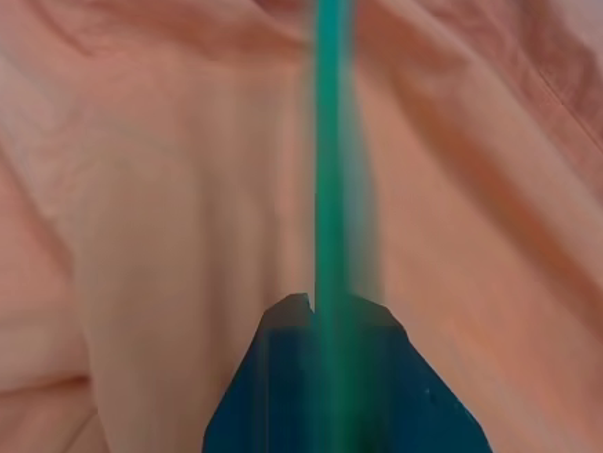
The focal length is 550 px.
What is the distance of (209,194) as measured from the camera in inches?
6.78

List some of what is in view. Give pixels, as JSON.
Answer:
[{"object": "green wire", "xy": [333, 136]}]

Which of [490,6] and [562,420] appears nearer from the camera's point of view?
[562,420]

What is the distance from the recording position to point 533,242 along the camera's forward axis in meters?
0.167

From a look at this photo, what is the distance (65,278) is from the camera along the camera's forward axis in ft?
0.503

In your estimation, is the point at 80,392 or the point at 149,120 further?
the point at 149,120

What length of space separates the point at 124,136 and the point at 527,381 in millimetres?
146

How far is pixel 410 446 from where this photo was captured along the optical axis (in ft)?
0.209

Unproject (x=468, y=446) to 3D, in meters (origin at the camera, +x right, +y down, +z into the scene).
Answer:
(0.020, 0.026, 0.064)

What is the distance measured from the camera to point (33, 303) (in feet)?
0.491

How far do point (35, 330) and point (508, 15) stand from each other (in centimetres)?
18.9

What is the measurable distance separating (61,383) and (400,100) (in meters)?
0.141

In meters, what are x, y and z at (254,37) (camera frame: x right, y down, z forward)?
(-0.018, -0.070, 0.208)

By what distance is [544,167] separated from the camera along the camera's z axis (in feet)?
0.579

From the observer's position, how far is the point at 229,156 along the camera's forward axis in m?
0.182

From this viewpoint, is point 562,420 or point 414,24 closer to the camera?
point 562,420

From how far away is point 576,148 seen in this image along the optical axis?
0.595ft
